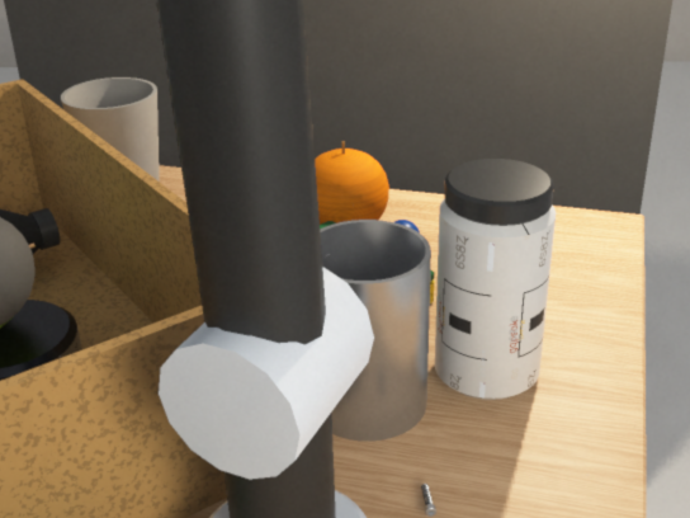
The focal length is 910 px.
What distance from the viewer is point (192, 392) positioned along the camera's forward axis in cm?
35.5

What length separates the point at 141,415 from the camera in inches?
17.40

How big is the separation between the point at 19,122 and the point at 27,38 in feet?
1.34

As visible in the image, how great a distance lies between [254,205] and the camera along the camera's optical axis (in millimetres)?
317

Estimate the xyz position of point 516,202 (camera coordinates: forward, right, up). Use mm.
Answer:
(496, 94, 31)

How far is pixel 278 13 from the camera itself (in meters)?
0.29

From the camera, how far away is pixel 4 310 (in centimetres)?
48.3

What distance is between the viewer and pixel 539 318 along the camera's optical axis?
543 millimetres

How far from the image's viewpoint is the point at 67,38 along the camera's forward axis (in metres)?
1.10

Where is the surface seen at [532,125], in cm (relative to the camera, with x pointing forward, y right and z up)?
(99.0, 20.4, 14.6)

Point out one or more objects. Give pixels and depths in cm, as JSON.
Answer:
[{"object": "jar", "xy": [492, 277], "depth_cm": 51.5}]

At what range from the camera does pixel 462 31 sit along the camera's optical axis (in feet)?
3.15
